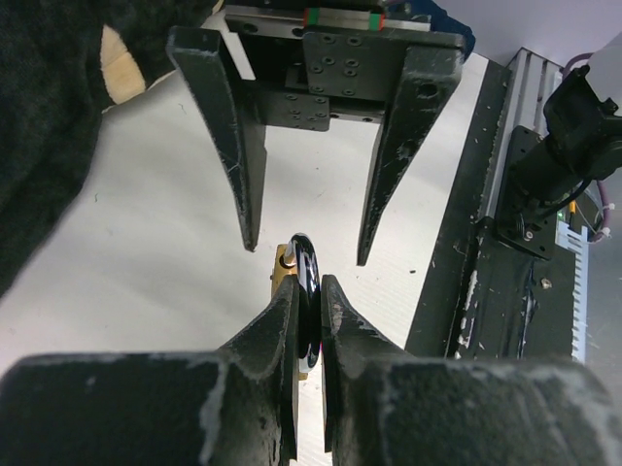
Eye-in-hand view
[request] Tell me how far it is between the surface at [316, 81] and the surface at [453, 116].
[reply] 0.392 m
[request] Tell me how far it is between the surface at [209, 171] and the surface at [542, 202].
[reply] 0.372 m
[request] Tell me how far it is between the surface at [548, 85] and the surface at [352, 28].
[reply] 0.598 m
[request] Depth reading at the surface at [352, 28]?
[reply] 0.139 m
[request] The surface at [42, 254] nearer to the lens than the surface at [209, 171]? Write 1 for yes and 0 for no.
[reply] 1
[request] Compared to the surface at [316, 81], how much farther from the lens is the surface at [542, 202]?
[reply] 0.261 m
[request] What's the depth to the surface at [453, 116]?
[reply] 0.506 m
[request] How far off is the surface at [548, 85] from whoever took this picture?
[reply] 0.595 m
